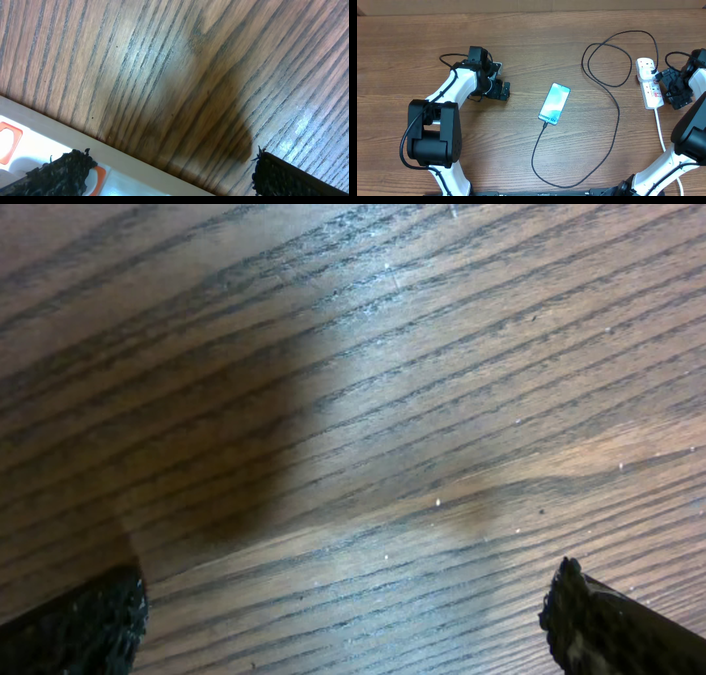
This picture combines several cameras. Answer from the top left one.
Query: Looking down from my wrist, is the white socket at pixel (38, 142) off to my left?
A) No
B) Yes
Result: B)
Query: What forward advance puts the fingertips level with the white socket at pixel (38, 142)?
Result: 0.010 m.
